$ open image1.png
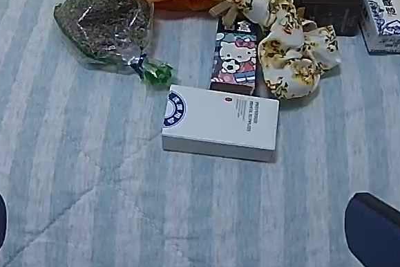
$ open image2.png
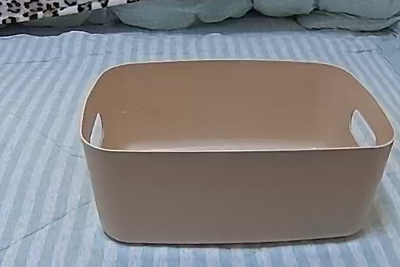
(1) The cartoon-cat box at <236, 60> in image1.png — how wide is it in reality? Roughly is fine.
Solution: Approximately 24 mm.
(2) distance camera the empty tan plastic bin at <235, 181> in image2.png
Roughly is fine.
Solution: It's roughly 408 mm from the lens.
